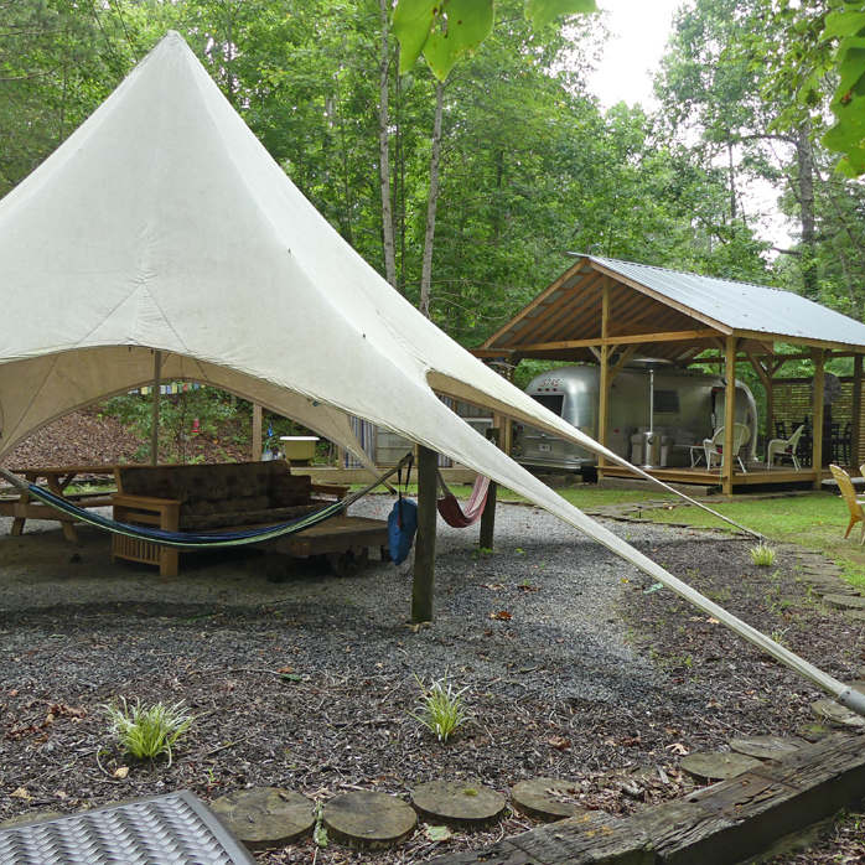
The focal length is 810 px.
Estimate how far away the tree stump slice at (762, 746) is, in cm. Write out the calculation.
Edges: (729, 745), (803, 745)
Actual size ≈ 27.1 cm
Size in pixels = 803 - 729 = 74 px
Depth = focal length * actual size / size in pixels = 810 * 27.1 / 74 = 296.6 cm
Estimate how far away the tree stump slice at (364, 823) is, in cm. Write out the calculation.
Edges: (323, 819), (417, 819)
Actual size ≈ 27.0 cm
Size in pixels = 417 - 323 = 94 px
Depth = focal length * actual size / size in pixels = 810 * 27.0 / 94 = 232.7 cm
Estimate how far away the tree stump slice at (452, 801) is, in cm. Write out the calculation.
Edges: (411, 794), (501, 812)
Actual size ≈ 27.7 cm
Size in pixels = sqrt((501 - 411)^2 + (812 - 794)^2) = 92 px
Depth = focal length * actual size / size in pixels = 810 * 27.7 / 92 = 243.9 cm
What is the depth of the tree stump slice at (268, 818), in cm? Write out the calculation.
Edges: (219, 818), (314, 803)
Actual size ≈ 27.6 cm
Size in pixels = sqrt((314 - 219)^2 + (818 - 803)^2) = 96 px
Depth = focal length * actual size / size in pixels = 810 * 27.6 / 96 = 232.9 cm
